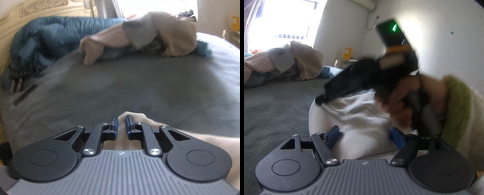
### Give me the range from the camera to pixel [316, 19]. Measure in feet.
6.0 ft

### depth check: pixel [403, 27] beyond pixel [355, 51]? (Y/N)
N

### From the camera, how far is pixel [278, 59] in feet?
1.3 ft

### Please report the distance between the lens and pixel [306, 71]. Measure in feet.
1.8 ft

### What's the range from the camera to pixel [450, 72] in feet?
4.2 ft

